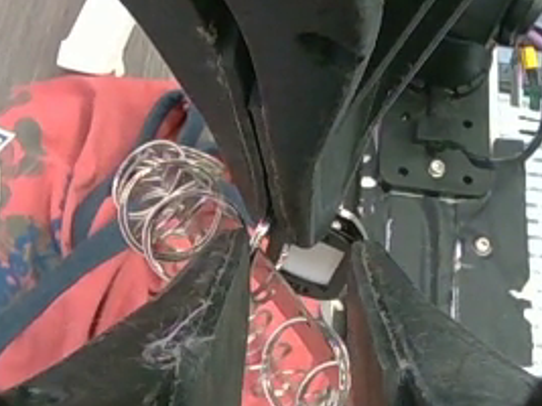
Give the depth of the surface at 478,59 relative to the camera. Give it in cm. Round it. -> 48
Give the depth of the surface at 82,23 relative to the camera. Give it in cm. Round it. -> 50
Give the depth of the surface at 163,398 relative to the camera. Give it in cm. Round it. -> 7
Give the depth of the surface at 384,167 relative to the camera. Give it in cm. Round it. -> 48
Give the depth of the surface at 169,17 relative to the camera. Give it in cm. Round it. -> 11
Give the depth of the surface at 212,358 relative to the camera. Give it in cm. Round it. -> 10
